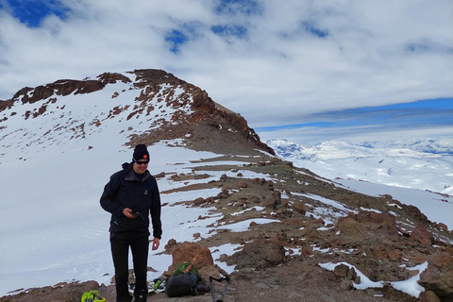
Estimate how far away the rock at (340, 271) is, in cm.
621.3
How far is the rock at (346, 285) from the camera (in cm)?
579.7
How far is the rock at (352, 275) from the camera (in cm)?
602.7
